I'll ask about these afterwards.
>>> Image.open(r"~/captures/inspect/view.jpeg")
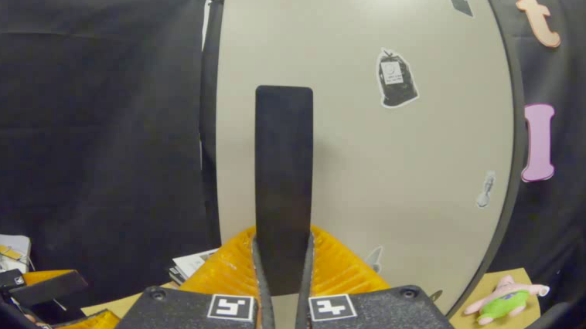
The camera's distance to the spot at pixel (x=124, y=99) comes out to 47.6 cm.
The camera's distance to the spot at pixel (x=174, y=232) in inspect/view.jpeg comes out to 61.9 cm.
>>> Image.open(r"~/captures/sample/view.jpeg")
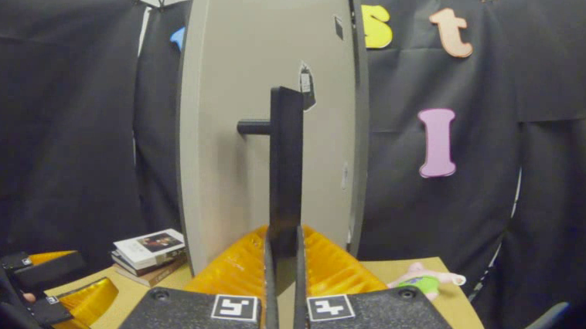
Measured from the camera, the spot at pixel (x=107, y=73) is 51.9 cm away.
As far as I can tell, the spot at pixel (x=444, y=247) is 85.9 cm from the camera.
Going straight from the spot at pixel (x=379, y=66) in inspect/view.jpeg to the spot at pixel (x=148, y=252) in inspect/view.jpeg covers 70.5 cm.
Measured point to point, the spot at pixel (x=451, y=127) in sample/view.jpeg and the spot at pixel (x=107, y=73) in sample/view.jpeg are 119.2 cm apart.
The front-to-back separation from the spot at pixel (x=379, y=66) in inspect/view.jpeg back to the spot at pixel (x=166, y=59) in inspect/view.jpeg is 41.0 cm.
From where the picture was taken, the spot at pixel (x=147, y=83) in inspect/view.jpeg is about 52.0 cm away.
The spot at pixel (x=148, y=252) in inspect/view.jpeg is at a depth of 55.7 cm.
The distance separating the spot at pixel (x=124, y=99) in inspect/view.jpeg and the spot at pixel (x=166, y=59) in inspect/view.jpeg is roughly 17.6 cm.
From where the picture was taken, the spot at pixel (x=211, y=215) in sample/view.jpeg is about 12.3 cm away.
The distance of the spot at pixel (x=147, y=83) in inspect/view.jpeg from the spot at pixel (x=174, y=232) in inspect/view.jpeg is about 46.7 cm.
